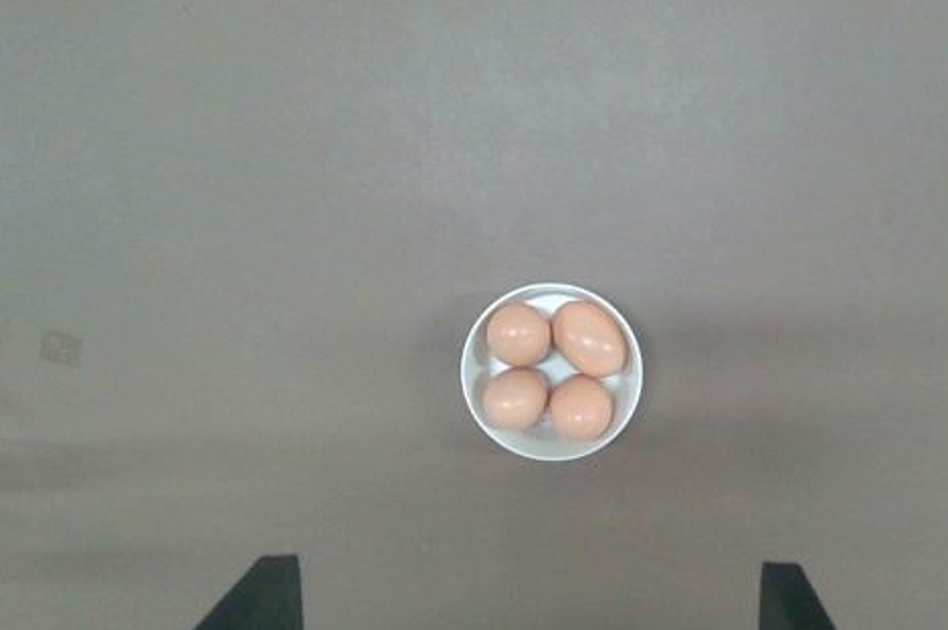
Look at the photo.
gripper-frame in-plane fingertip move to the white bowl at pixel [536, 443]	2 cm to the left, 8 cm down
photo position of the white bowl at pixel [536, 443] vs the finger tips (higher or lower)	higher
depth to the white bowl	53 cm
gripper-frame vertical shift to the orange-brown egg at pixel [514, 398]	5 cm down
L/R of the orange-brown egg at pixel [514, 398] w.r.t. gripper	left
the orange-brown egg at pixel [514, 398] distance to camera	51 cm
